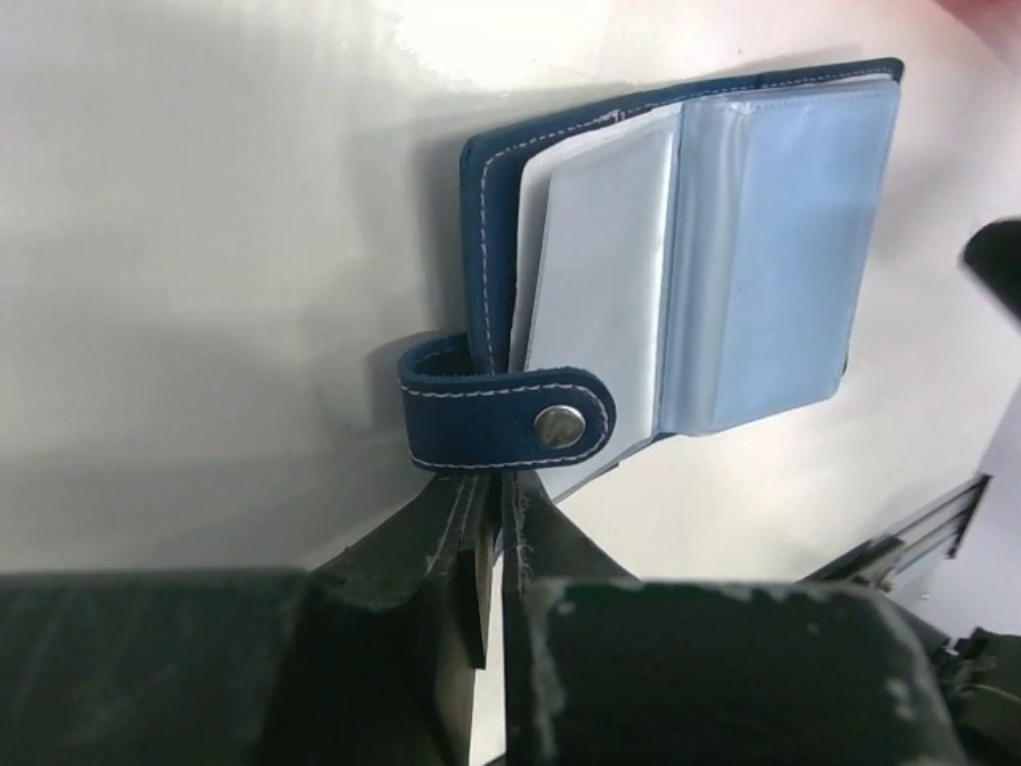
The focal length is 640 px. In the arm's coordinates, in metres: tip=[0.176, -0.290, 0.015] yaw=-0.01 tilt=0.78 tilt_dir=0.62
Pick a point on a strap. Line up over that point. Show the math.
Strap: at (473, 423)
Spot straight below the gripper: (466, 433)
Error right in the image ≈ -0.016 m
Error up in the image ≈ 0.021 m
Image right, in the arm's axes = (cos(yaw), sin(yaw)) = (cos(-0.01), sin(-0.01)) = (1.000, -0.010)
Image up, in the arm's axes = (-sin(yaw), cos(yaw)) = (0.010, 1.000)
Move = error right * image right + error up * image up = -0.016 * (1.000, -0.010) + 0.021 * (0.010, 1.000) = (-0.016, 0.021) m
Goal = tip + move = (0.176, -0.290) + (-0.016, 0.021) = (0.160, -0.269) m
Length of the move = sqrt((-0.016)^2 + 0.021^2) = 0.026 m
Already lined up (within 0.02 m)? 0.026 >= 0.02, so no
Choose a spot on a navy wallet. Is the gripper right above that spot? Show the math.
Navy wallet: at (664, 240)
Spot straight below the gripper: (466, 433)
Error right in the image ≈ 0.049 m
Error up in the image ≈ 0.044 m
Image right, in the arm's axes = (cos(yaw), sin(yaw)) = (cos(-0.01), sin(-0.01)) = (1.000, -0.010)
Image up, in the arm's axes = (-sin(yaw), cos(yaw)) = (0.010, 1.000)
Move = error right * image right + error up * image up = 0.049 * (1.000, -0.010) + 0.044 * (0.010, 1.000) = (0.049, 0.044) m
Goal = tip + move = (0.176, -0.290) + (0.049, 0.044) = (0.225, -0.246) m
Length of the move = sqrt(0.049^2 + 0.044^2) = 0.066 m
Lined up (within 0.02 m)? 0.066 >= 0.02, so no
